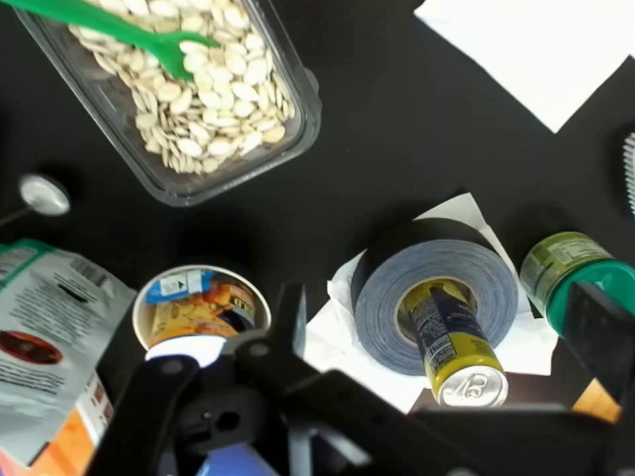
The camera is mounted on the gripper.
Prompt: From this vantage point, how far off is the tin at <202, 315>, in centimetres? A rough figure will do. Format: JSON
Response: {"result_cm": 38}

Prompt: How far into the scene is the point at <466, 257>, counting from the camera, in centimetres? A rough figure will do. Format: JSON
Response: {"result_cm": 42}

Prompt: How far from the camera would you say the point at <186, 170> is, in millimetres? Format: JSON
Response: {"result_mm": 378}

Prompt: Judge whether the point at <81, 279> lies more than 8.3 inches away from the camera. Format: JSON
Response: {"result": true}

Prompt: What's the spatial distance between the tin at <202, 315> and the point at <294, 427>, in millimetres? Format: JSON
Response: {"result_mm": 303}

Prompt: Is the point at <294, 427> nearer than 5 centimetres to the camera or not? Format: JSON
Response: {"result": false}

